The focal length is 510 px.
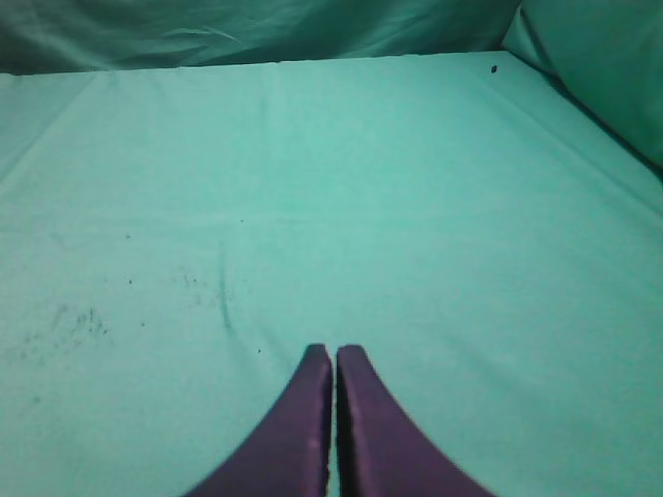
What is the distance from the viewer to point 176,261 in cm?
36.2

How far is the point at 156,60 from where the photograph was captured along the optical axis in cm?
71.5

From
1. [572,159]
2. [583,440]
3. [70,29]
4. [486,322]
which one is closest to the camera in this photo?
[583,440]

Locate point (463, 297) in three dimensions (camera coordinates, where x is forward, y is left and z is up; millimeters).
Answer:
(322, -82, -43)

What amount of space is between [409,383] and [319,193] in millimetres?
194

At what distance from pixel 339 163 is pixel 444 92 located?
0.185 meters

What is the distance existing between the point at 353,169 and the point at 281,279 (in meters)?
0.147

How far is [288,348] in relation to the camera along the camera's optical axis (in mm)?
296

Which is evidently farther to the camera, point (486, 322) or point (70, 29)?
point (70, 29)

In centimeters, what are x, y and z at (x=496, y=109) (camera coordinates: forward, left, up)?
(52.6, -16.8, 12.5)

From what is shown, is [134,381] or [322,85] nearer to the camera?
[134,381]

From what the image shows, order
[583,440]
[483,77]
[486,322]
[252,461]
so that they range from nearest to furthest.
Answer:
1. [252,461]
2. [583,440]
3. [486,322]
4. [483,77]

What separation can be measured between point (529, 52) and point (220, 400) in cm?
53.5

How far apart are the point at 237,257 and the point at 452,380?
0.558 feet

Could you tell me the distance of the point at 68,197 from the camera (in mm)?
433

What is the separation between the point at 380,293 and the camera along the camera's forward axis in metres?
0.328

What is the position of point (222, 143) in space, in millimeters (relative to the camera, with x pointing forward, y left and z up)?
(499, 109, 85)

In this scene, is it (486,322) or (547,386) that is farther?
(486,322)

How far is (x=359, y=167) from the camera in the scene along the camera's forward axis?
1.482 feet

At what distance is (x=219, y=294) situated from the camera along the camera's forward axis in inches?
13.14

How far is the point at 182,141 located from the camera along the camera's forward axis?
0.505 m

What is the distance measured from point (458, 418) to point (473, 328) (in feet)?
0.201

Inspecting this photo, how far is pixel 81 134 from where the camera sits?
0.527 m
